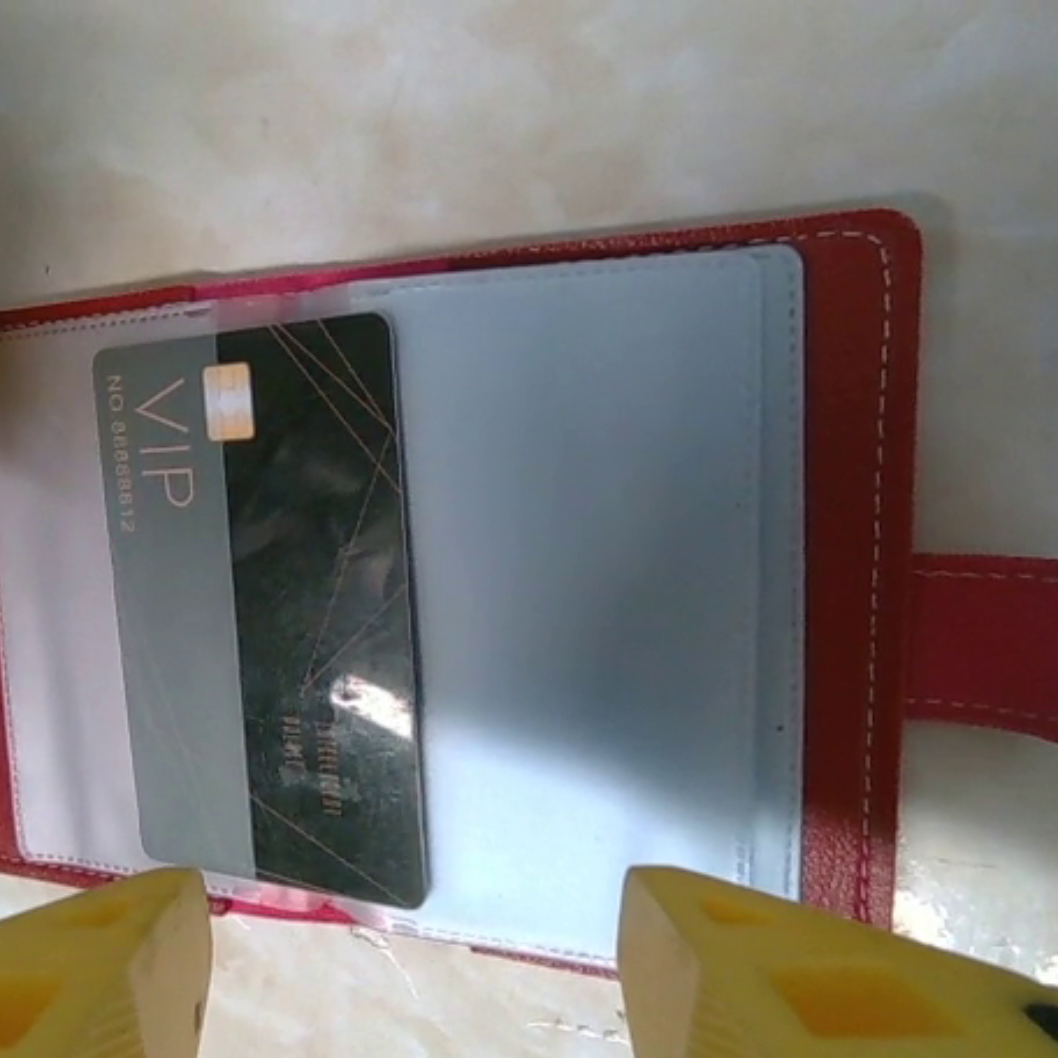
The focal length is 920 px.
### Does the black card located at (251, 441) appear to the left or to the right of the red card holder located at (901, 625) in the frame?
left

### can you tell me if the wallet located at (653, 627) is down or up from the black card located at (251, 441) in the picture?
down

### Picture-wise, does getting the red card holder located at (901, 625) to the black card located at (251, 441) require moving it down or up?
up

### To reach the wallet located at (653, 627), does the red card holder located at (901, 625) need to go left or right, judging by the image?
left

